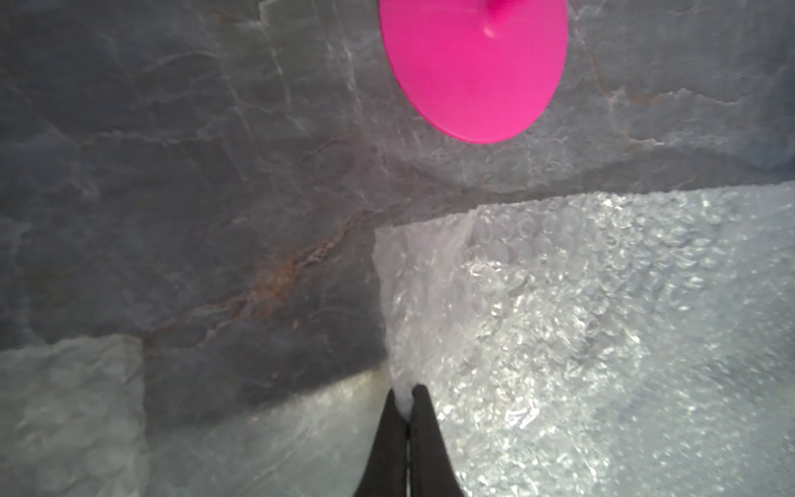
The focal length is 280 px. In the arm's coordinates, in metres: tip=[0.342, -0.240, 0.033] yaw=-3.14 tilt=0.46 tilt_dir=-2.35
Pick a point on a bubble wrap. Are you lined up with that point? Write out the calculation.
Bubble wrap: pixel (589, 322)
Going straight down, the gripper lands at: (386, 374)
Offset right in the image ≈ 0.096 m
Offset up in the image ≈ 0.011 m
Image right, in the arm's axes = (cos(yaw), sin(yaw)) = (cos(-3.14), sin(-3.14)) = (-1.000, -0.002)
Image up, in the arm's axes = (-sin(yaw), cos(yaw)) = (0.002, -1.000)
Move = offset right × image right + offset up × image up = 0.096 × (-1.000, -0.002) + 0.011 × (0.002, -1.000) = (-0.096, -0.011) m
Goal = tip + move = (0.342, -0.240) + (-0.096, -0.011) = (0.246, -0.251) m
Length of the move = √((-0.096)² + (-0.011)²) = 0.097 m
Lined up (within 0.02 m)? 0.097 ≥ 0.02, so no
